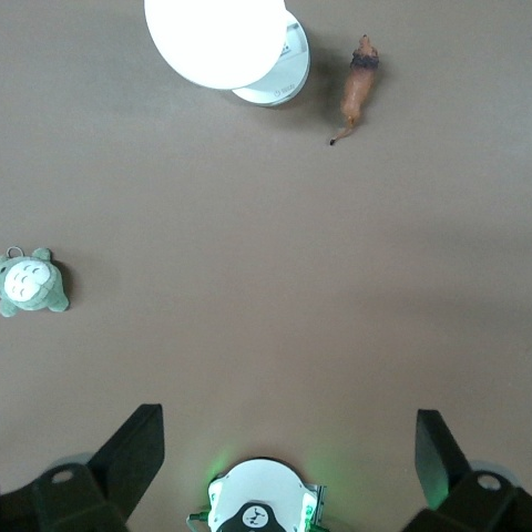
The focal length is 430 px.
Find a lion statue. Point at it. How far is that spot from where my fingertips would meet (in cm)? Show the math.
Where the fingertips would meet: at (290, 433), depth ≈ 16.4 cm
Lion statue: at (357, 83), depth ≈ 51.7 cm
Ahead = object depth - fingertip depth = 51.7 - 16.4 = 35.3 cm
Right of the fingertips ≈ 5.9 cm
Down from the fingertips ≈ -28.8 cm
Total distance = √(ahead² + right² + down²) = √(35.3² + 5.9² + (-28.8)²) = 45.9 cm
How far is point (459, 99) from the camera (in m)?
0.572
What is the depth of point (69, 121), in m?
0.594
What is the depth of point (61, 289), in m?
0.649
